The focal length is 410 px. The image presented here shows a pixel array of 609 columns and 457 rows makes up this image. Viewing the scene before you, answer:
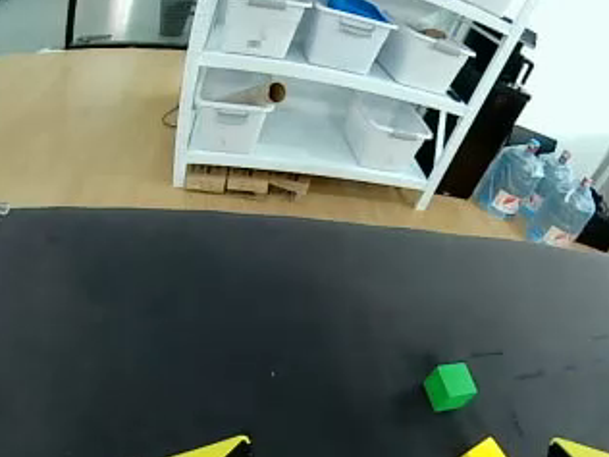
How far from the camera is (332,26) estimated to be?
1.266m

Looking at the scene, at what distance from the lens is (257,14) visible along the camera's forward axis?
120.7 centimetres

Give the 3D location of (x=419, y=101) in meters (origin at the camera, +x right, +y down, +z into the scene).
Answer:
(0.415, -0.500, 1.467)

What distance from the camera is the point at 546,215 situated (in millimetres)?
1848

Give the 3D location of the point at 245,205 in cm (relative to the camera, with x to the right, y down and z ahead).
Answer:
(-23.3, -9.4, 159.5)

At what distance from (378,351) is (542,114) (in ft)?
7.662

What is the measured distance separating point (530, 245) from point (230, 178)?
125.5cm

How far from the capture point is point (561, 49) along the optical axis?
179.6 cm

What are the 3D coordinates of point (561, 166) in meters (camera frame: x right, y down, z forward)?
(1.361, -0.389, 1.874)

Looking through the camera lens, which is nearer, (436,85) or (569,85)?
(436,85)

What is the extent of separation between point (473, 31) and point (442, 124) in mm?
498

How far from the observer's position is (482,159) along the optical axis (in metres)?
1.858

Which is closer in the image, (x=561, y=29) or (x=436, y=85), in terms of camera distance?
(x=436, y=85)

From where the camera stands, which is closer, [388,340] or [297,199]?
[388,340]

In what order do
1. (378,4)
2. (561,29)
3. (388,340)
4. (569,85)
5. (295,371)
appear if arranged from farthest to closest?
1. (569,85)
2. (561,29)
3. (378,4)
4. (388,340)
5. (295,371)

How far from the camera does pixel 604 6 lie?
1.584 meters

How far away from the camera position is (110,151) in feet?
5.477

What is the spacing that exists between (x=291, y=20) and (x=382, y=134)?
60.1 centimetres

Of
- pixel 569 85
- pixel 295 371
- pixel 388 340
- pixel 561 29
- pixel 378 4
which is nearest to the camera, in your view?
pixel 295 371

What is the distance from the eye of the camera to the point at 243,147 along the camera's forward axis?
1.538 metres

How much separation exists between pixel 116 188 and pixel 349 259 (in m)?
1.369

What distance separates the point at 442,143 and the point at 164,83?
1.649 metres

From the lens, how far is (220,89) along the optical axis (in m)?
1.447
